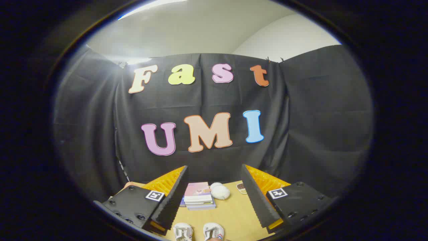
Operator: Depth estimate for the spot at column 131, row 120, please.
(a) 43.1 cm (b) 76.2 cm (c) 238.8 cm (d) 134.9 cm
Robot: (b) 76.2 cm
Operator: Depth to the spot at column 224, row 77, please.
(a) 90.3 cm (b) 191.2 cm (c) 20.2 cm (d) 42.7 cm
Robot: (a) 90.3 cm
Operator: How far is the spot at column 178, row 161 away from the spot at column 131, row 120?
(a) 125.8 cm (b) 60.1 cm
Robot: (b) 60.1 cm
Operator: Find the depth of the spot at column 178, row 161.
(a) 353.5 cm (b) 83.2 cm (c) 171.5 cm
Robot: (b) 83.2 cm
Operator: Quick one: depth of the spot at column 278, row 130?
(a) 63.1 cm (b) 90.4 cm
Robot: (b) 90.4 cm
